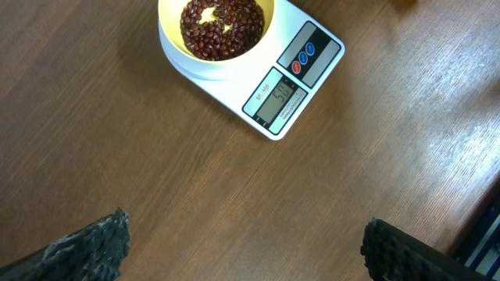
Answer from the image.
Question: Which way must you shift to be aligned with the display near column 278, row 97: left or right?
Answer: It's right for the display near column 278, row 97.

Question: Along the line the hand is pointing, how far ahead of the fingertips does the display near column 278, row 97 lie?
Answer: Estimated 23.3 cm.

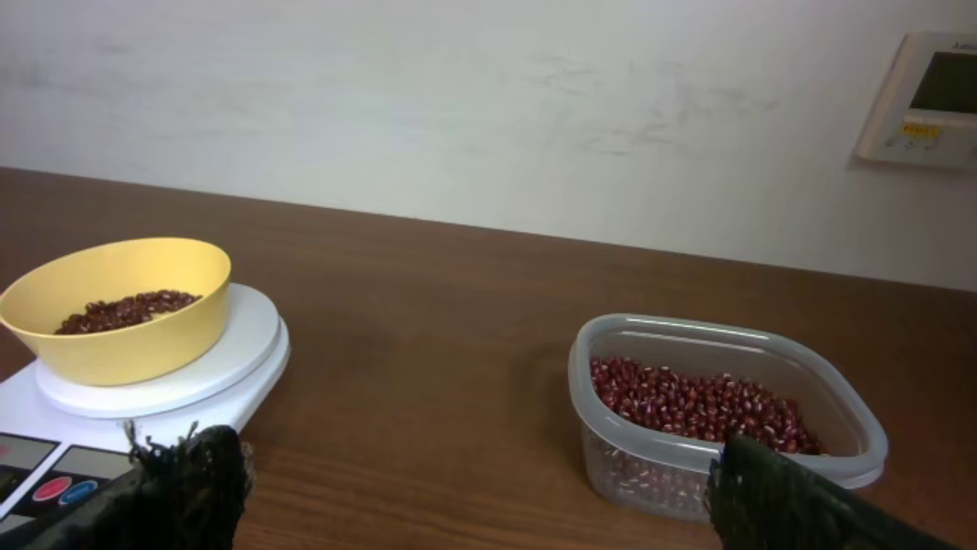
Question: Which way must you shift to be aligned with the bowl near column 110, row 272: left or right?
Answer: It's left for the bowl near column 110, row 272.

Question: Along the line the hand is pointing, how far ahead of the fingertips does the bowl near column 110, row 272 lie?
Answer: Estimated 23.7 cm.

